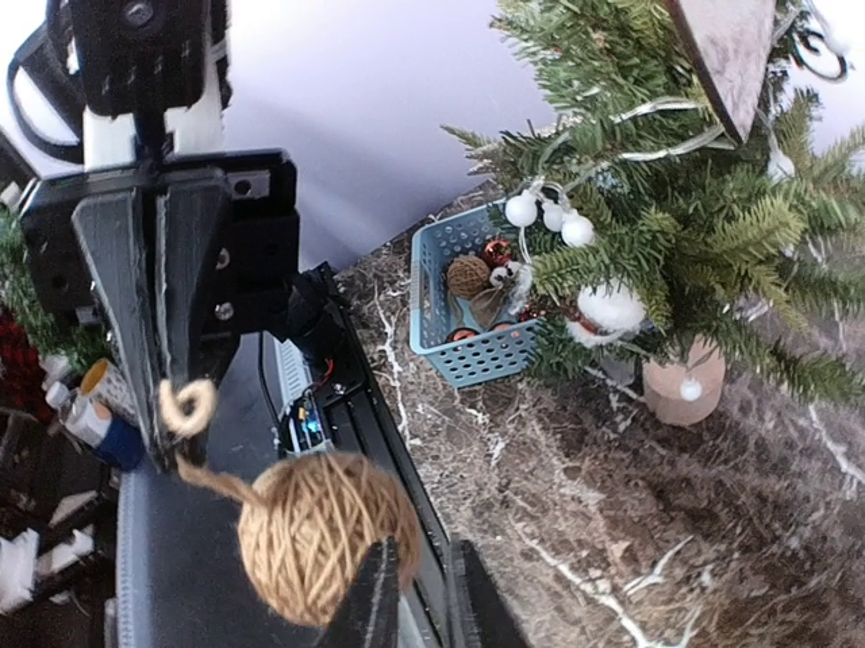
If an object sitting exactly at the photo's centre swapped places with the tree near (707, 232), which way would that object move, left or right?
(A) left
(B) right
=> (B)
In standard image coordinates, is the x value of the tree greater than half the image width?
(A) yes
(B) no
=> (A)
